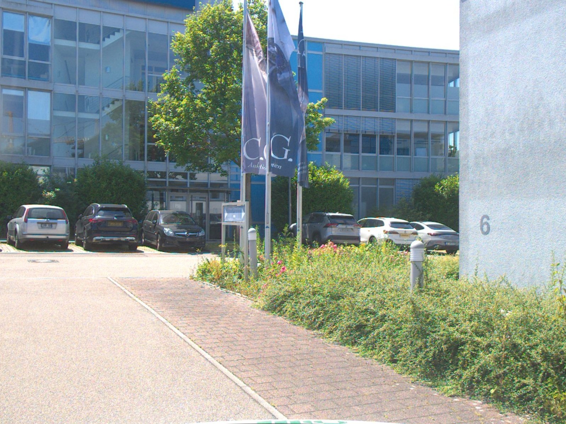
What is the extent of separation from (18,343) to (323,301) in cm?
367

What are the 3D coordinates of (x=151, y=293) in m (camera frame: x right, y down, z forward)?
(-2.43, 1.44, 10.56)

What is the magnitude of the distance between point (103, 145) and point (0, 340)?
2653 cm

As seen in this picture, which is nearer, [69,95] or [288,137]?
[288,137]

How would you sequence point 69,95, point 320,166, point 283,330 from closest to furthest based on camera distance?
point 283,330
point 69,95
point 320,166

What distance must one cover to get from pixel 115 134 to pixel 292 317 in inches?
1025

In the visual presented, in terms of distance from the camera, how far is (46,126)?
94.3ft

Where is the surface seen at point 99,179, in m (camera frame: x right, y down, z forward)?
(-8.42, -1.42, 26.14)

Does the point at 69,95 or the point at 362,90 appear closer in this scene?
the point at 69,95

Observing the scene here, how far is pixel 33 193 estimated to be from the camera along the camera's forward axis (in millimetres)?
24392

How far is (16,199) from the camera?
79.0ft

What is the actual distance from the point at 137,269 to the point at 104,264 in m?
1.50

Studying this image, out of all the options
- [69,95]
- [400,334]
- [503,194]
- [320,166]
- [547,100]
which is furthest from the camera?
[320,166]

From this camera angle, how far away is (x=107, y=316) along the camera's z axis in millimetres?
8030

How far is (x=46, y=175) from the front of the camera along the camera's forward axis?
2552cm

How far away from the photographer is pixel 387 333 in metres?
6.07

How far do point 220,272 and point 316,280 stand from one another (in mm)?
4196

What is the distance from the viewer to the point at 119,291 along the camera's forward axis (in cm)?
1060

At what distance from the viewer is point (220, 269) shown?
11.9 meters

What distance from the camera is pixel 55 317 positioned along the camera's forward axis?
7.92 m

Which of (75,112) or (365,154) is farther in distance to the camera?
(365,154)

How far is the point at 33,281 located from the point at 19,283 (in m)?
0.44

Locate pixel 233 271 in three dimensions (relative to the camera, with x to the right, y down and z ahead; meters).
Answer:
(-1.07, 1.22, 12.24)
